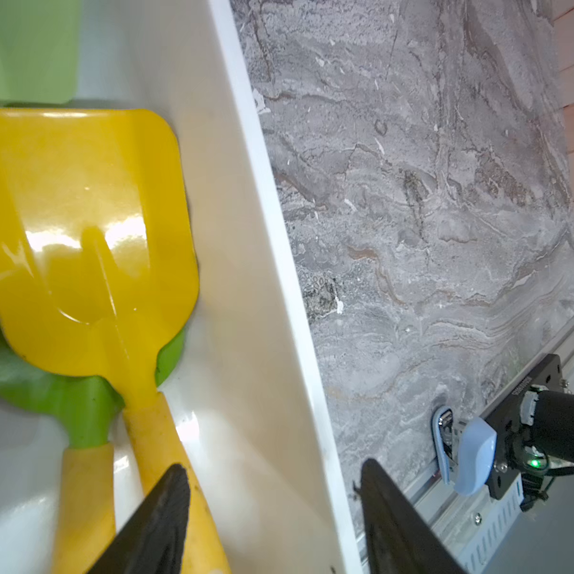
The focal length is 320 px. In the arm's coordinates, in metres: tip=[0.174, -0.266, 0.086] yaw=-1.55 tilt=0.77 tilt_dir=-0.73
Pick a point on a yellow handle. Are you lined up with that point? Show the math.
Yellow handle: pixel (86, 529)
Going straight down, the gripper lands at: (196, 416)
Error right in the picture ≈ -0.046 m
Error up in the picture ≈ -0.025 m
Picture right, in the arm's axes = (cos(yaw), sin(yaw)) = (cos(-1.55), sin(-1.55)) = (0.021, -1.000)
Picture up, in the arm's axes = (-sin(yaw), cos(yaw)) = (1.000, 0.021)
Move = error right · picture right + error up · picture up = -0.046 · (0.021, -1.000) + (-0.025) · (1.000, 0.021) = (-0.026, 0.045) m
Goal = tip + move = (0.174, -0.266) + (-0.026, 0.045) = (0.148, -0.221) m
Length of the move = √((-0.026)² + 0.045²) = 0.052 m
Lined up (within 0.02 m)? 0.052 ≥ 0.02, so no
